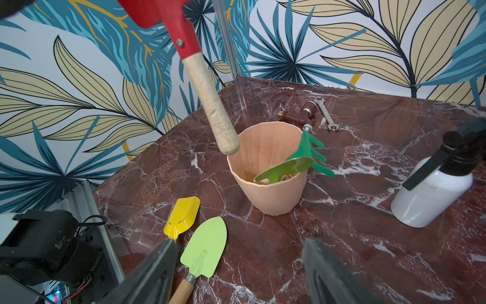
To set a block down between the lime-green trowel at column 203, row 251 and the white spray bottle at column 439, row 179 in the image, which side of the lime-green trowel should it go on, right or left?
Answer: right
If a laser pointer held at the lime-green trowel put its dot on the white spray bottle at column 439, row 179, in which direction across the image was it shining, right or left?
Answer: right
